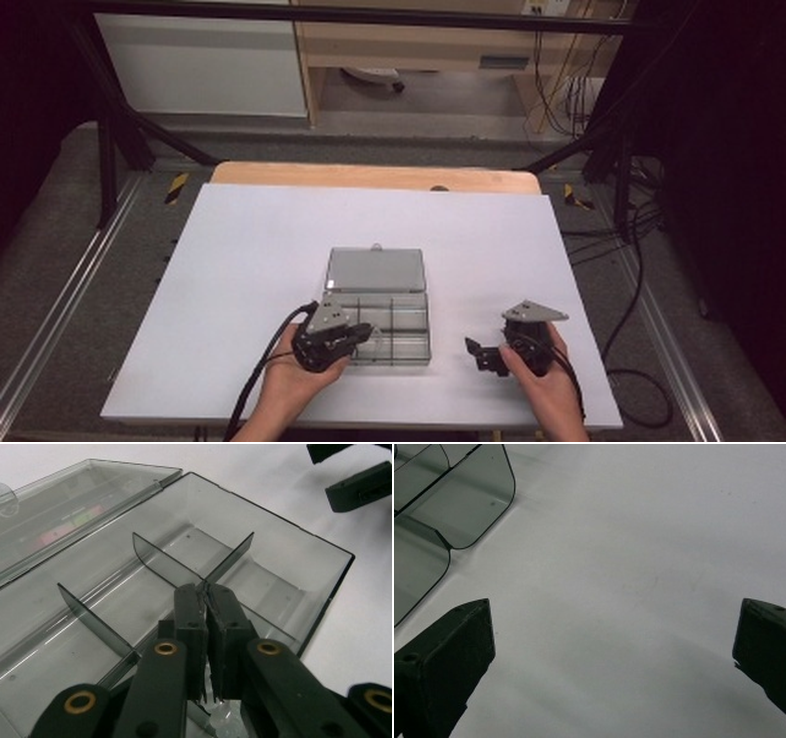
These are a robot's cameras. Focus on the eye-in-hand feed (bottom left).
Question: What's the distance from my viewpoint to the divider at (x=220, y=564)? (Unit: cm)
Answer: around 16.9 centimeters

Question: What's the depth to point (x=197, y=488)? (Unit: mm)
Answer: around 195 millimeters

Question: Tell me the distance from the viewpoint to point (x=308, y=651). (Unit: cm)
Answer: around 17.0 centimeters

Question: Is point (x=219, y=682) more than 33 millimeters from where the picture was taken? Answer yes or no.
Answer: yes

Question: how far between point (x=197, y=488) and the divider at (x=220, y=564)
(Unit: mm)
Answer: around 66 millimeters

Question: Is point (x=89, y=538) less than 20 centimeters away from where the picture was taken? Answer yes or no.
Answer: yes

